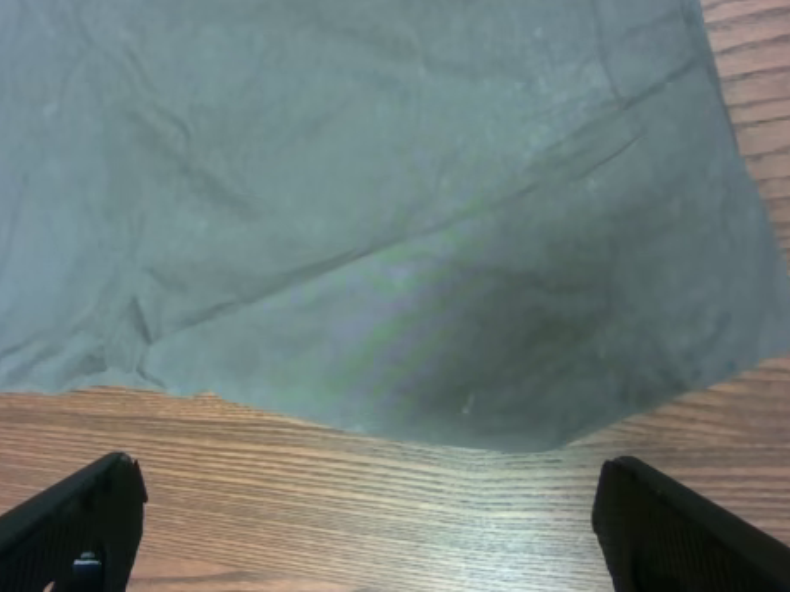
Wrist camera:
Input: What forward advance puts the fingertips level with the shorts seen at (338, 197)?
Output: ~19 centimeters.
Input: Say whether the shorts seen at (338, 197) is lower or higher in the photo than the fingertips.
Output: Higher.
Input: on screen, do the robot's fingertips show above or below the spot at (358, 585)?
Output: Above.
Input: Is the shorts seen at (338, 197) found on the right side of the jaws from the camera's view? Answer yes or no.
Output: No.
